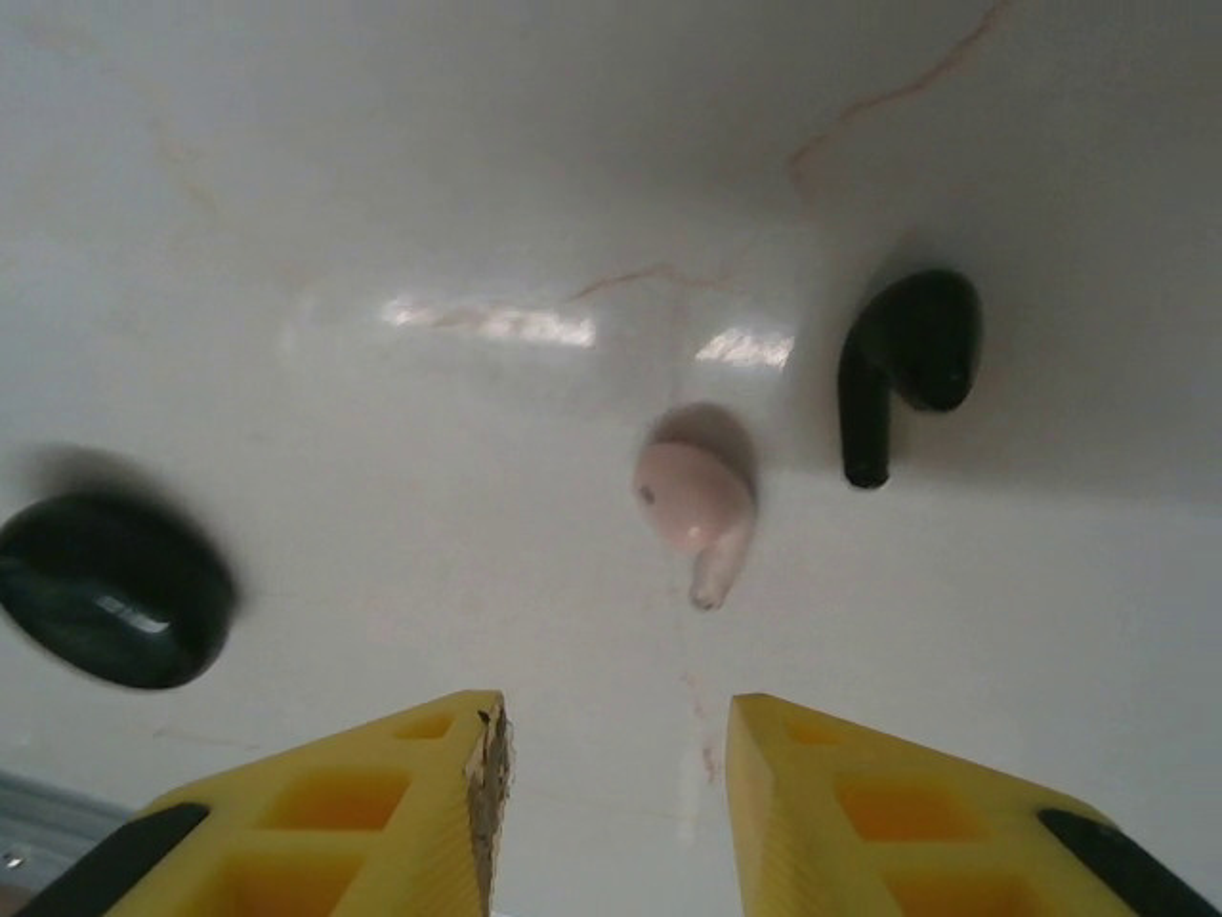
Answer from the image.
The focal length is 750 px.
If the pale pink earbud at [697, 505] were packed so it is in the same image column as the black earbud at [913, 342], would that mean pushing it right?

yes

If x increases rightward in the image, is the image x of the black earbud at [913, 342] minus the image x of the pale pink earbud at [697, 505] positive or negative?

positive

